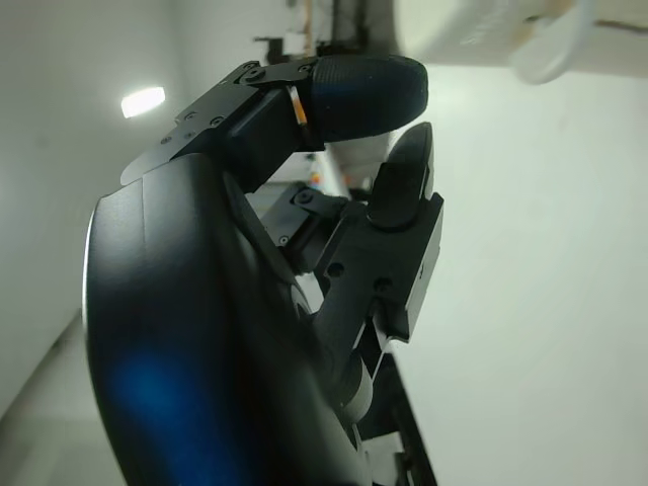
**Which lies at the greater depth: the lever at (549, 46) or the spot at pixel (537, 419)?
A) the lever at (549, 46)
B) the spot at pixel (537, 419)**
B

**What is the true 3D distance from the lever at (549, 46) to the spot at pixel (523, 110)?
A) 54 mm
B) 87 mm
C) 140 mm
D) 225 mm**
D

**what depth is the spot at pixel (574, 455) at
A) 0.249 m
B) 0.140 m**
A

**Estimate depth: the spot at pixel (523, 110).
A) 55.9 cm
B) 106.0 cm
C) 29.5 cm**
C

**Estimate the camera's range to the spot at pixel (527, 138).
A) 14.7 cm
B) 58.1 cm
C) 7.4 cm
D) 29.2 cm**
D

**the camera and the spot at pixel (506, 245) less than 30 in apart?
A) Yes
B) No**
A

